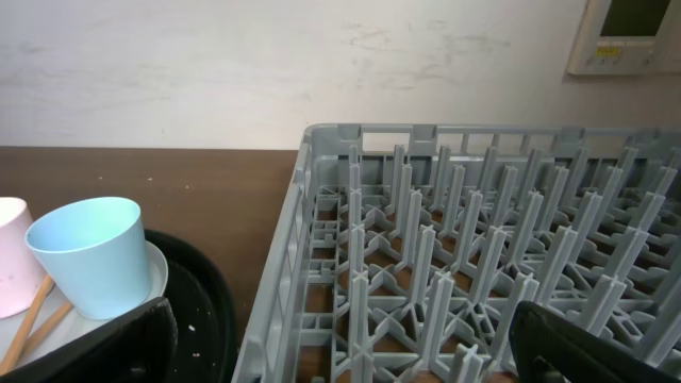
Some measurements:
How far must the end effector travel sideways and vertically to aim directly at the wooden chopstick @ 27,322, in centimeters? Return JSON. Positive means right and up.
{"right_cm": -22.9, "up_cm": -12.2}
Work out how far the wooden chopstick @ 27,322 is from the camera's viewpoint. Give it in centimeters. Return JSON.
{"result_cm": 25.2}
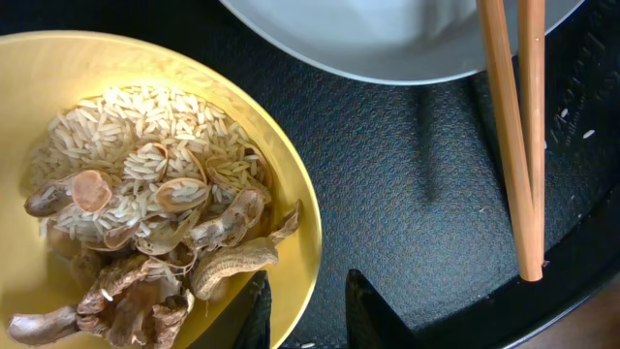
How far must the end effector travel sideways and vertically to aim directly at the black tray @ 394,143, in centimeters? Return JSON. Use signs: + is right and up.
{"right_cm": 4.0, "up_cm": 2.0}
Work out how far the black tray is from the camera's viewpoint. Give it in centimeters. Return JSON.
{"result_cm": 14.8}
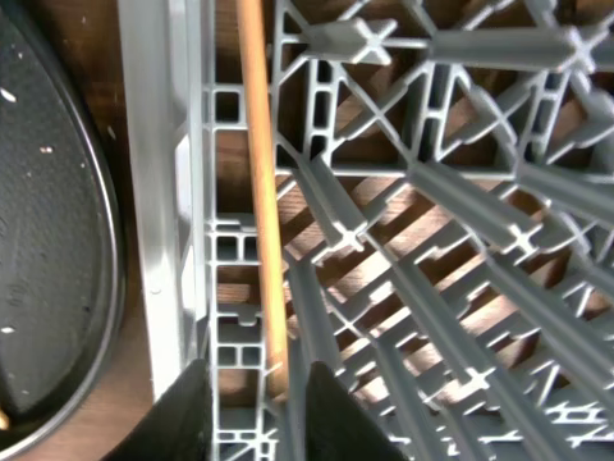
Work out how far the round tray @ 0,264 is from the camera's viewpoint. Give it in centimeters. Return JSON.
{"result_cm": 22.4}
